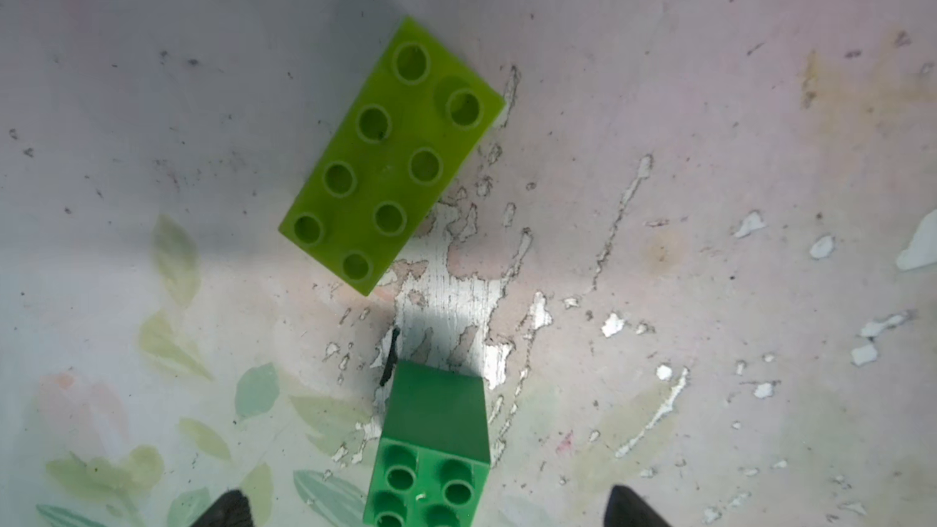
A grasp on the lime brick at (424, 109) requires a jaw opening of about 3.1 cm.
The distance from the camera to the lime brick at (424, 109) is 10.7 cm.
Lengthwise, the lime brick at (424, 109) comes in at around 6.3 cm.
